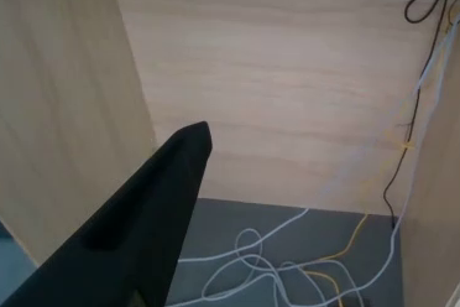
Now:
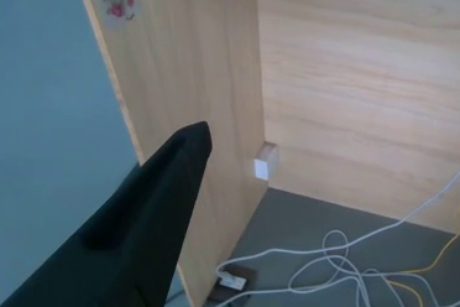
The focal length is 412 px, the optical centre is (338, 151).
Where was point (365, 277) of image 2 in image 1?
[281, 272]
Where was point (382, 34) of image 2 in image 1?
[256, 23]
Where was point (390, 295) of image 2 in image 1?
[307, 285]
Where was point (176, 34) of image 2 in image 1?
out of view
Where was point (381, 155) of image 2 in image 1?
[281, 147]
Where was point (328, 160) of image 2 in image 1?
[229, 159]
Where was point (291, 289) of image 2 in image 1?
[204, 297]
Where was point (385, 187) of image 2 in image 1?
[291, 178]
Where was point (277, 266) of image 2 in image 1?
[189, 275]
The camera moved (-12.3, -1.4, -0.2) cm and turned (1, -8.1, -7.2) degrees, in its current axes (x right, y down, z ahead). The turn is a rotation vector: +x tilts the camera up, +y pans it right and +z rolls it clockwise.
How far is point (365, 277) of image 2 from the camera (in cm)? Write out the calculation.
Same point in image 1: (281, 272)
Lens distortion: small
Corrected for the turn = (281, 272) rotated by (-1, 8.1, 7.2) degrees = (324, 274)
Disparity in x = 324 - 365 = -41 px
Pixels from centre = 324 - 338 = -14 px
Depth = (focal length * move right - pixels from centre * move ahead) / disparity = (412 * (-12.3) - (-14) * (-0.2)) / (-41) = (-5067.6 - 2.8) / (-41) = -5070.4 / (-41) = 123.7 cm
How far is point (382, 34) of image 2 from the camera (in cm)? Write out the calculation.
Same point in image 1: (256, 23)
Lens distortion: small
Corrected for the turn = (256, 23) rotated by (-1, 8.1, 7.2) degrees = (331, 27)
Disparity in x = 331 - 382 = -51 px
Pixels from centre = 331 - 338 = -7 px
Depth = (focal length * move right - pixels from centre * move ahead) / disparity = (412 * (-12.3) - (-7) * (-0.2)) / (-51) = (-5067.6 - 1.4) / (-51) = -5069 / (-51) = 99.4 cm
